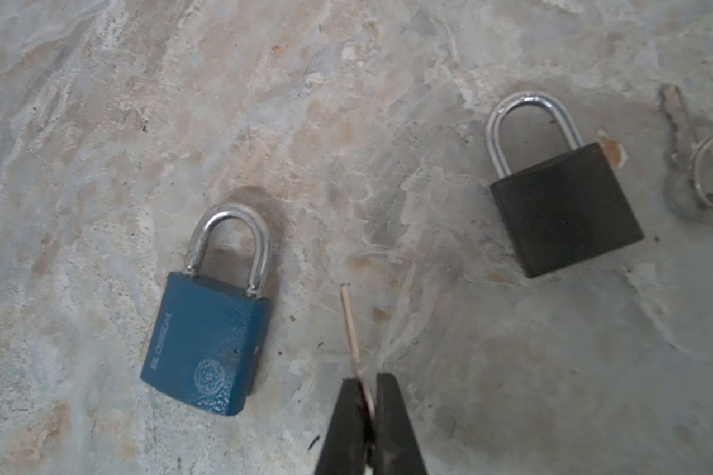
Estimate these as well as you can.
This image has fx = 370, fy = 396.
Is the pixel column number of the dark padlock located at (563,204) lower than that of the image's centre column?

no

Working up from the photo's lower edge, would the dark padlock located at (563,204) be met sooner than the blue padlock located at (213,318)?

no

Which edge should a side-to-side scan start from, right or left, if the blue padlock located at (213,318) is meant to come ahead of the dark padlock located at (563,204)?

left

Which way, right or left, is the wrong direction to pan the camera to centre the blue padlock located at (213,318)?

right

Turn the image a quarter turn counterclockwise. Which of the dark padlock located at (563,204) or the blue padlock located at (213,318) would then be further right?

the blue padlock

